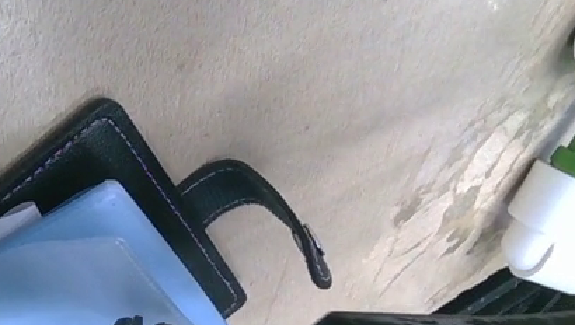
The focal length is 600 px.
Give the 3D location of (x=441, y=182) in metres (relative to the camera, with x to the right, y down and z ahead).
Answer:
(0.064, 0.010, 0.273)

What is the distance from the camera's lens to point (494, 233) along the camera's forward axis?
352 millimetres

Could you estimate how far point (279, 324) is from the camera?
0.25 metres

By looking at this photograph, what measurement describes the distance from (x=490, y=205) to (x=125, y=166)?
0.23 meters

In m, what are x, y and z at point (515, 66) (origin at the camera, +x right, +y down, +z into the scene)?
(0.086, -0.036, 0.259)

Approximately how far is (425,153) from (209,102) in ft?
0.39

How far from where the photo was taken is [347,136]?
8.19 inches

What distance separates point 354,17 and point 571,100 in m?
0.18

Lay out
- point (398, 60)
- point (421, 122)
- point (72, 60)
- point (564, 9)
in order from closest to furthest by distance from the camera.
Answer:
point (72, 60) < point (398, 60) < point (421, 122) < point (564, 9)

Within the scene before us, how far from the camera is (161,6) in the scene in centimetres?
13.4

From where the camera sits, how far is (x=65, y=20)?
0.392 ft

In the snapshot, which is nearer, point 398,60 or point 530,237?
point 398,60

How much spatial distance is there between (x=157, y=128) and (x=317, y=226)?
0.09 meters

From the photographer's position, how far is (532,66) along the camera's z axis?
0.27m

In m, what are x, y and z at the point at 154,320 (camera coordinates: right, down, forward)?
(-0.035, 0.042, 0.155)

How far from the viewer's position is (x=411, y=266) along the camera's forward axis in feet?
1.00

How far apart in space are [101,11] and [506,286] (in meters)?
0.36

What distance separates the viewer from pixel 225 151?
17.1cm

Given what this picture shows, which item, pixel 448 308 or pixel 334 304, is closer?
pixel 334 304

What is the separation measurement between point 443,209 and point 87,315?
0.623ft

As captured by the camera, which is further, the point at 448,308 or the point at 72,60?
the point at 448,308

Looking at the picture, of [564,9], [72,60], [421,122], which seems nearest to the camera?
[72,60]

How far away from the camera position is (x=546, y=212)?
31.4 centimetres
